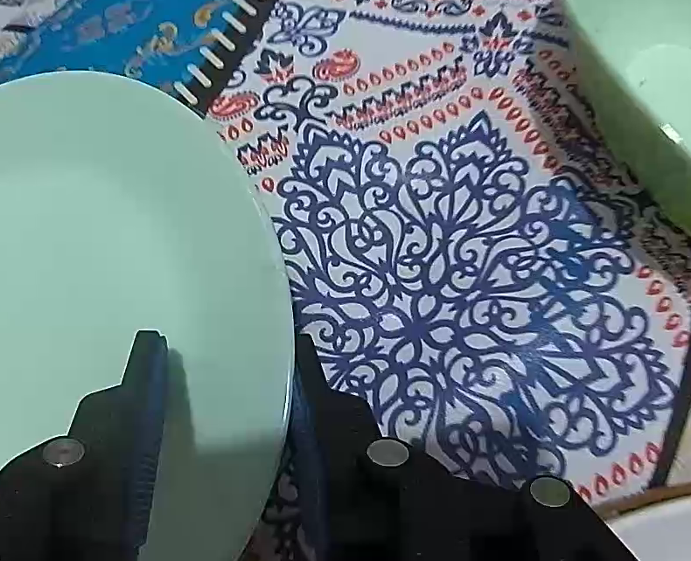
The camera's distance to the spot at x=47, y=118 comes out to 14 centimetres.
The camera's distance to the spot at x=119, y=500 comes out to 7 centimetres.
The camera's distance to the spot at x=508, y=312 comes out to 13 centimetres.
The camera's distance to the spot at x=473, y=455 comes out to 12 centimetres.
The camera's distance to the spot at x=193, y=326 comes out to 12 centimetres.
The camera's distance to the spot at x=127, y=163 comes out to 14 centimetres.
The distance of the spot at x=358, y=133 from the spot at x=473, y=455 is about 10 centimetres.
